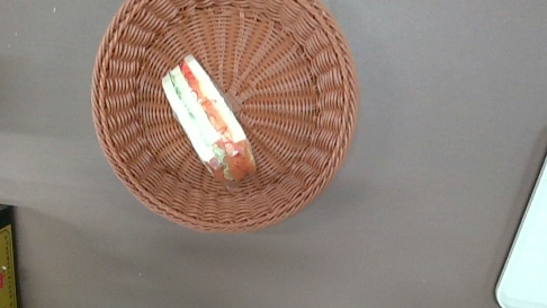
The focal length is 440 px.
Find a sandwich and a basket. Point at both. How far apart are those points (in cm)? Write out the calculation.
Sandwich: at (208, 119), depth ≈ 43.4 cm
Basket: at (308, 42), depth ≈ 48.5 cm
Offset in the image plane ≈ 14.4 cm
Depth offset = 48.5 - 43.4 = 5.1 cm
Straight-line distance = sqrt(offset in the image plane^2 + depth offset^2) = sqrt(14.4^2 + 5.1^2) = 15.3 cm
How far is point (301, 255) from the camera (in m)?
0.589
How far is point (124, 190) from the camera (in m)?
0.571
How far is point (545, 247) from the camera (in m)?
0.568
